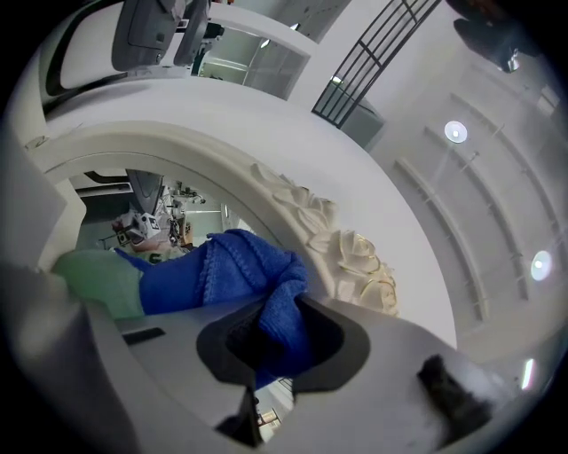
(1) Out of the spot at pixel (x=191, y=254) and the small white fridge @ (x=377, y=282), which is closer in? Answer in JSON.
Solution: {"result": null}
(2) i need the depth for the cloth
Report lengths in centimeters. Round it. Answer in JSON.
Solution: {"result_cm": 10}
(3) Guess how far the spot at pixel (x=324, y=117) is from the lens. Report lengths in centimeters. Round it. Answer in JSON.
Solution: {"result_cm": 216}
(4) Locate any carved roses with one point. Answer in JSON.
Solution: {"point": [347, 252]}
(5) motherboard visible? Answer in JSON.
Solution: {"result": false}
